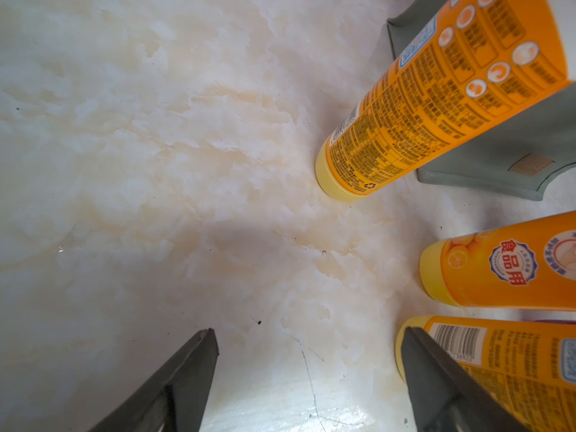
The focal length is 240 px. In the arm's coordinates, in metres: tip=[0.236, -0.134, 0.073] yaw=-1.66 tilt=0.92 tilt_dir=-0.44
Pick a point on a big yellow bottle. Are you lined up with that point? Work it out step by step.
Big yellow bottle: pixel (567, 375)
Where the gripper would land if it went straight down: (266, 331)
Offset right in the picture: about 0.097 m
Offset up in the picture: about -0.012 m
Picture right, in the arm's axes = (cos(yaw), sin(yaw)) = (cos(-1.66), sin(-1.66)) = (-0.089, -0.996)
Picture up, in the arm's axes = (-sin(yaw), cos(yaw)) = (0.996, -0.089)
Move = offset right * picture right + offset up * picture up = 0.097 * (-0.089, -0.996) + (-0.012) * (0.996, -0.089) = (-0.021, -0.096) m
New position = tip + move = (0.236, -0.134) + (-0.021, -0.096) = (0.215, -0.230) m
Length of the move = sqrt((-0.021)^2 + (-0.096)^2) = 0.098 m
Lined up (within 0.02 m)? 0.098 >= 0.02, so no
